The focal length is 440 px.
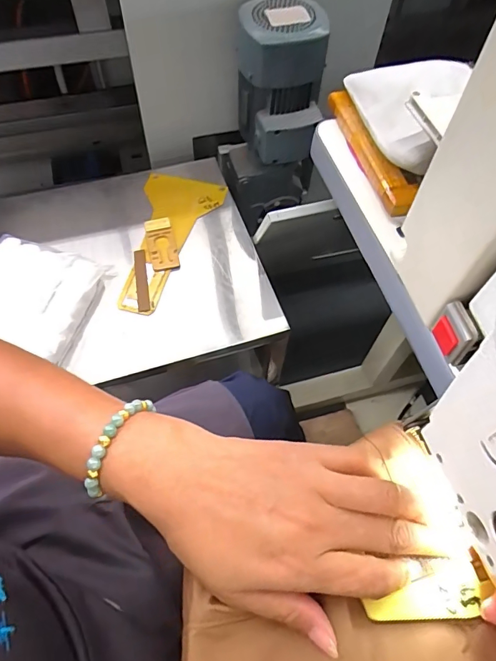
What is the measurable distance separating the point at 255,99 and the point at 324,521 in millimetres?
773

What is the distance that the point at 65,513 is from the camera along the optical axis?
41.2 centimetres

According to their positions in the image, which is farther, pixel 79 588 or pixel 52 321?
pixel 52 321

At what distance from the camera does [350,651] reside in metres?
0.23

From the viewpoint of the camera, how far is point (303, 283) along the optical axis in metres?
1.40

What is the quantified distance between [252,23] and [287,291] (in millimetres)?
782

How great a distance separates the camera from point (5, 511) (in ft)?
1.29

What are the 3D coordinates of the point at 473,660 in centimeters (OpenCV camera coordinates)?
(11.7, 17.1, 23.1)

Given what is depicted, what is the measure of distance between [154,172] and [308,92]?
34.8 centimetres

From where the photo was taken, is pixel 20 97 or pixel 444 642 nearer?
pixel 444 642

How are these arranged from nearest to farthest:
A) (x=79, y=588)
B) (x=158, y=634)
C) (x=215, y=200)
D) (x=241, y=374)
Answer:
1. (x=79, y=588)
2. (x=158, y=634)
3. (x=241, y=374)
4. (x=215, y=200)

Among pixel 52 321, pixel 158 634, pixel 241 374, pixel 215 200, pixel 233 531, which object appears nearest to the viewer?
pixel 233 531

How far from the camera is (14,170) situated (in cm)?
127.3

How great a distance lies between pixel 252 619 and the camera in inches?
9.66

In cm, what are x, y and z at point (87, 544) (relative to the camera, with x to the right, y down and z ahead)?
(-14.9, 19.9, 41.0)

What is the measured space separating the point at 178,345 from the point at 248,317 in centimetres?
13.3

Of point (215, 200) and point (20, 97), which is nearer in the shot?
point (215, 200)

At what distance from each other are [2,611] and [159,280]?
619 millimetres

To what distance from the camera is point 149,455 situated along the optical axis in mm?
246

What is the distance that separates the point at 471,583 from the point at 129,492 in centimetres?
19.4

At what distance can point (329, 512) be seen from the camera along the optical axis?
0.23 meters

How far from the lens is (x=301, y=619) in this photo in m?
0.23

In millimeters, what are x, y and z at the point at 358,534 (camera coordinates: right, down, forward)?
(56, 104, 226)
